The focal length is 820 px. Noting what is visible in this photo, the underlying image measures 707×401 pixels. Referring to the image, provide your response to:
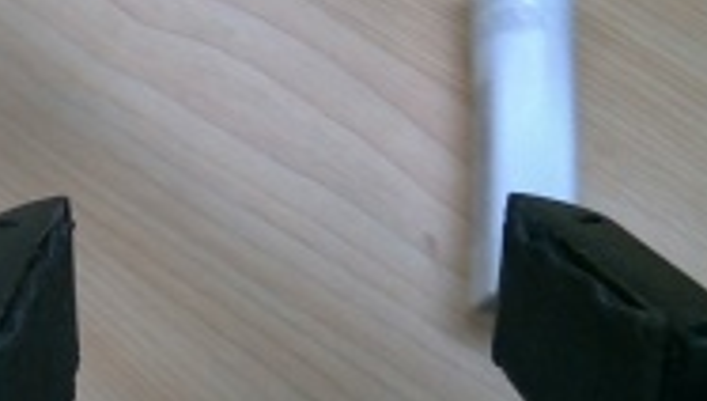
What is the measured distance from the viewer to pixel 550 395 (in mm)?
93

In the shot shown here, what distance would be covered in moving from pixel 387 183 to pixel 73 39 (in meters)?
0.090

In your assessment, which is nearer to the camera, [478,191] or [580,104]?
[478,191]

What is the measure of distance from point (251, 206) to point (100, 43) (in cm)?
6.0

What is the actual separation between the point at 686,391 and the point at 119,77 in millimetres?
165

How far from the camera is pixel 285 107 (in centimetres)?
21.0

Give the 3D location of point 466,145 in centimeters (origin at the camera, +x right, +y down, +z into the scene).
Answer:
(2.7, -1.4, 21.3)

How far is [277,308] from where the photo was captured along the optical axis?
191 millimetres

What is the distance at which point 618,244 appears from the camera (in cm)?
9.2

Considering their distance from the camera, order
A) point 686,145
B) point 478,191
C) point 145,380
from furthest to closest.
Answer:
point 686,145
point 478,191
point 145,380

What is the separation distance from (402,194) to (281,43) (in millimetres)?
51

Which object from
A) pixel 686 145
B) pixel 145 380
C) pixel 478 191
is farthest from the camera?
pixel 686 145

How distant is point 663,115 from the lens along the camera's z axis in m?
0.224

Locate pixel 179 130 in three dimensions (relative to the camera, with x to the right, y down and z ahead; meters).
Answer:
(-0.044, -0.018, 0.203)

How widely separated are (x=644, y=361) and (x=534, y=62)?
130 millimetres

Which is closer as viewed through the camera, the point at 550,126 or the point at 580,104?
the point at 550,126

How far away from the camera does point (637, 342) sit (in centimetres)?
7.8

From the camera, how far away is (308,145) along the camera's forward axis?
207mm

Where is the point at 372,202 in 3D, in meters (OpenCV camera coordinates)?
(0.004, 0.000, 0.204)

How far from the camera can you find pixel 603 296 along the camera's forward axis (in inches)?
3.29

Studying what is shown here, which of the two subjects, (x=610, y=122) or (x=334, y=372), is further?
(x=610, y=122)

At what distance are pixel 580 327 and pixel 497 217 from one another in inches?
4.02

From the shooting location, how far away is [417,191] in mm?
207
